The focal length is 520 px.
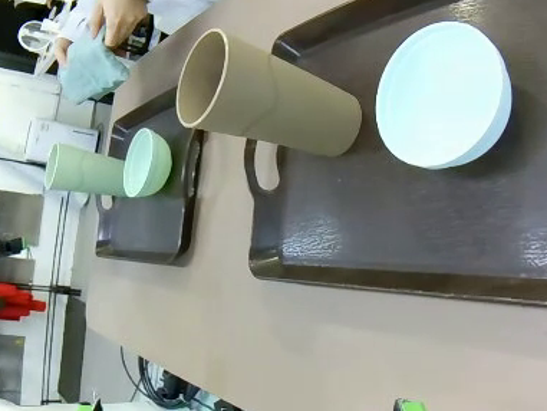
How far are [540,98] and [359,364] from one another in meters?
0.275

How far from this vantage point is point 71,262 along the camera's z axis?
4.272 meters

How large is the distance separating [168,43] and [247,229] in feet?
1.623

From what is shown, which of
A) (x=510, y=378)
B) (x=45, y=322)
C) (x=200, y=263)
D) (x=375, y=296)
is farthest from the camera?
(x=45, y=322)

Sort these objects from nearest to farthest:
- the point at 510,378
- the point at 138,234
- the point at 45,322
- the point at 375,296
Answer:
1. the point at 510,378
2. the point at 375,296
3. the point at 138,234
4. the point at 45,322

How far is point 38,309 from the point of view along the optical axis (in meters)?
3.930

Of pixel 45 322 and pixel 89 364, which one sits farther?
pixel 45 322

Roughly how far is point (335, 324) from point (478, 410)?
174 mm

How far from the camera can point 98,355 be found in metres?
3.545

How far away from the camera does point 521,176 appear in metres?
0.355

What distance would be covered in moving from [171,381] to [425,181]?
72.1 centimetres

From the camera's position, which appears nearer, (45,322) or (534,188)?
(534,188)

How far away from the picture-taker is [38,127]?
161.08 inches

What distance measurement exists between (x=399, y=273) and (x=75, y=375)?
13.751 feet

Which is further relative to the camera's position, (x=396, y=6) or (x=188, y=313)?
(x=188, y=313)

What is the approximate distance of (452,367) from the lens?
0.376m

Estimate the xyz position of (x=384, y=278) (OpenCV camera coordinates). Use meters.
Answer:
(0.095, 0.061, 0.439)

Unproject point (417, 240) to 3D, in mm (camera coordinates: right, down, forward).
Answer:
(120, 28, 425)

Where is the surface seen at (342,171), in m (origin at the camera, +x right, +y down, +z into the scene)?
(0.068, -0.034, 0.511)

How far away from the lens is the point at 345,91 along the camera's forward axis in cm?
52.8

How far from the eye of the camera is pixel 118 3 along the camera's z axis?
2.405 ft

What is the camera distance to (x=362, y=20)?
1.680 feet

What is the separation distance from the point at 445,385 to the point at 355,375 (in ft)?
0.328
